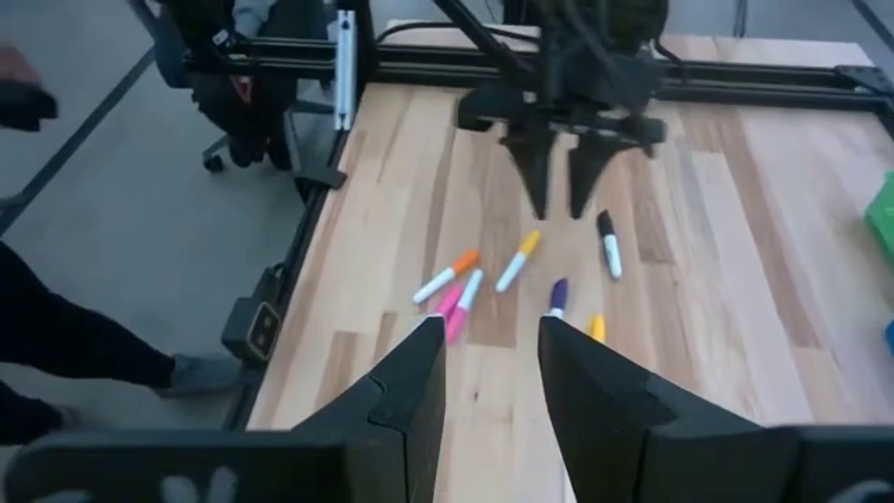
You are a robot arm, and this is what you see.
Prompt: Relative to the gripper, how far over to the left or right is the yellow-capped marker at (532, 239)?
Response: Right by 0.081 meters

Prompt: How far past the fingertips, in the pointing direction, is the yellow-capped marker at (532, 239)?
Response: Around 0.377 meters

